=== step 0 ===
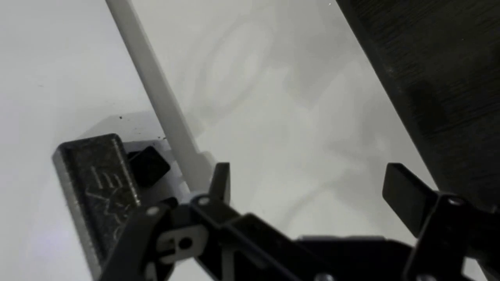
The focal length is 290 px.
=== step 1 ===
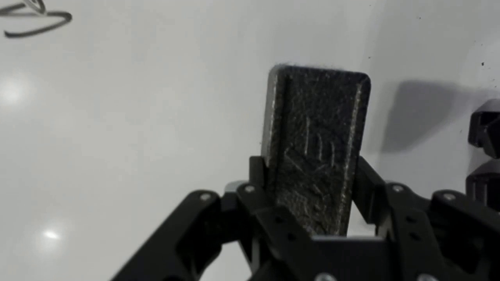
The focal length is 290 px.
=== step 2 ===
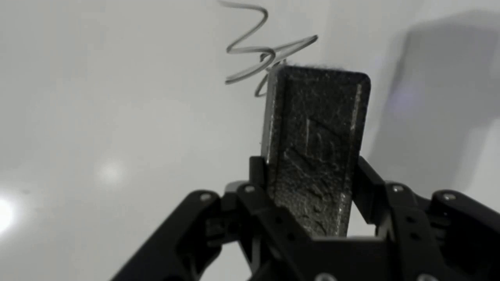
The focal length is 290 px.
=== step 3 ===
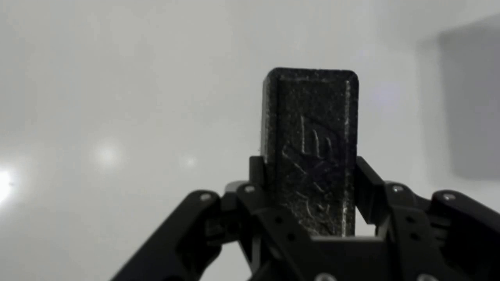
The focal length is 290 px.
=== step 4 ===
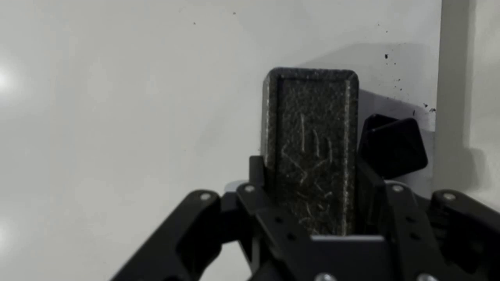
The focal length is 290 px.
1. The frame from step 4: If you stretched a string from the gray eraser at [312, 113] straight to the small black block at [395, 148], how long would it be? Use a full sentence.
A string stretched from the gray eraser at [312, 113] to the small black block at [395, 148] would measure 6.0 cm.
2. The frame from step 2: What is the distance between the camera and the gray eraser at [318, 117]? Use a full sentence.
The camera is separated from the gray eraser at [318, 117] by 14.5 cm.
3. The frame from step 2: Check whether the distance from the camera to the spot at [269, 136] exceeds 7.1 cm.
yes
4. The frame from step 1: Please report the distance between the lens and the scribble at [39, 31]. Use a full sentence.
Relative to the camera, the scribble at [39, 31] sits at a depth of 21.4 cm.
